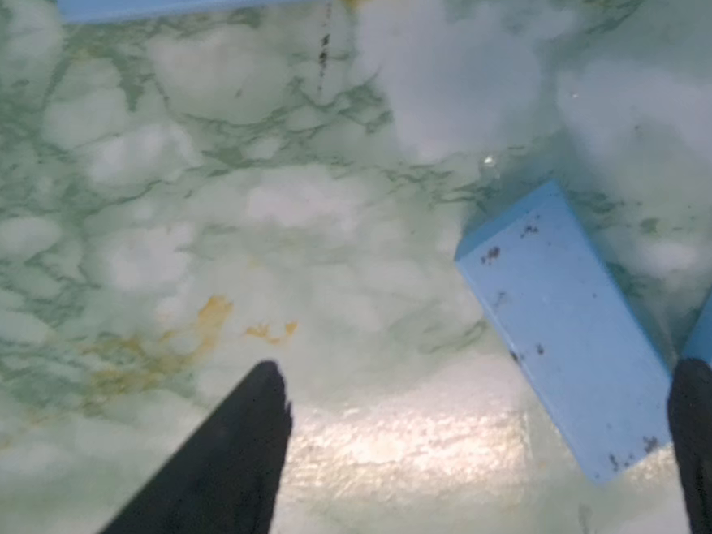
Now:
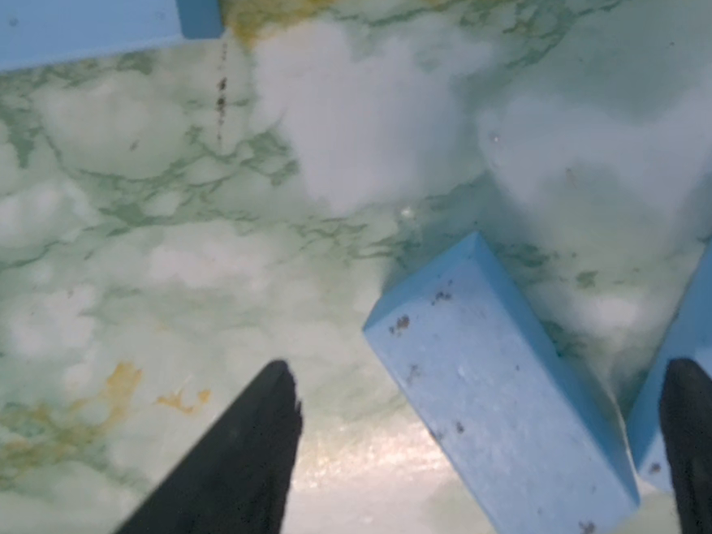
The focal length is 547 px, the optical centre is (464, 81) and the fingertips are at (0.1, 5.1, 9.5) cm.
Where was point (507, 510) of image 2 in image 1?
[578, 425]
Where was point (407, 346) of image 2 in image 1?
[496, 274]
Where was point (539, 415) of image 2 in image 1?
[611, 340]
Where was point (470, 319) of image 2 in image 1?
[554, 251]
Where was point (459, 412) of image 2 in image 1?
[539, 336]
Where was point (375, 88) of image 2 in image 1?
[466, 47]
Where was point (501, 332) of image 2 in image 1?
[581, 263]
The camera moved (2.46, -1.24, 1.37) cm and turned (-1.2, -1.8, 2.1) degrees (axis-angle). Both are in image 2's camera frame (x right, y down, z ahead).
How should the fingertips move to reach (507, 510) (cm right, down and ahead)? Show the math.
Match in image 1: (578, 425)
Lens distortion: small
Corrected for the turn = (578, 425) rotated by (1.2, 1.8, -2.1) degrees = (607, 407)
Disparity in y = 407 - 510 = -103 px
Pixels from centre = 407 - 81 = 326 px
Depth = (focal length · move down - pixels from centre · move ahead) / disparity = (547 · (-1.24) - 326 · 1.37) / (-103) = (-678.28 - 446.62) / (-103) = -1124.9 / (-103) = 10.9 cm
Right of the camera ≈ 0.8 cm
Down from the camera ≈ 8.0 cm
From the fingertips = (right, down, depth) - fingertips = (0.8, 8.0, 10.9) - (0.1, 5.1, 9.5) = (0.7, 2.9, 1.4) cm
If I closed now, would that point be between the fingertips? no
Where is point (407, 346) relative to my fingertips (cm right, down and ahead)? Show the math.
Match in image 1: (496, 274)
Lens distortion: small
Corrected for the turn = (496, 274) rotated by (1.2, 1.8, -2.1) degrees = (520, 260)
Disparity in x = 520 - 407 = 113 px
Pixels from centre = 520 - 464 = 56 px
Depth = (focal length · move right - pixels from centre · move ahead) / disparity = (547 · 2.46 - 56 · 1.37) / 113 = (1345.62 - 76.72) / 113 = 1268.9 / 113 = 11.2 cm
Right of the camera ≈ -1.2 cm
Down from the camera ≈ 5.1 cm
From the fingertips = (right, down, depth) - fingertips = (-1.2, 5.1, 11.2) - (0.1, 5.1, 9.5) = (-1.3, 0.0, 1.7) cm
If I closed now, would that point be between the fingertips? maybe
